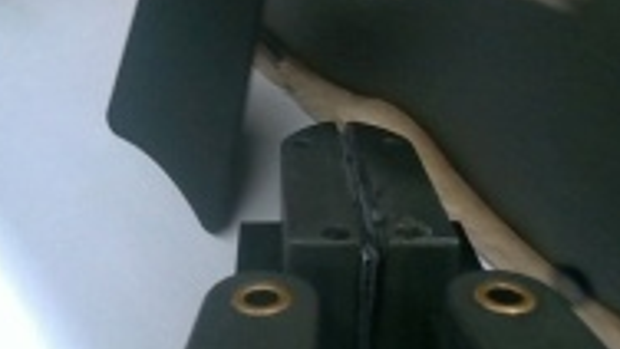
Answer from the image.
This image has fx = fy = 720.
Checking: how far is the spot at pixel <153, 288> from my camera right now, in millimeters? approx. 169 millimeters
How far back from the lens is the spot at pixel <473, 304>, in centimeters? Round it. approx. 7 centimeters
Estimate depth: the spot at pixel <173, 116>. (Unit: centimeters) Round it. approx. 18 centimeters
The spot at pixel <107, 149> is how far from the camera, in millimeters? approx. 192 millimeters
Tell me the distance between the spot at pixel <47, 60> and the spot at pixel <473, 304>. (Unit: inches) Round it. approx. 7 inches
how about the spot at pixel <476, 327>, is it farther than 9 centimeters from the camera no
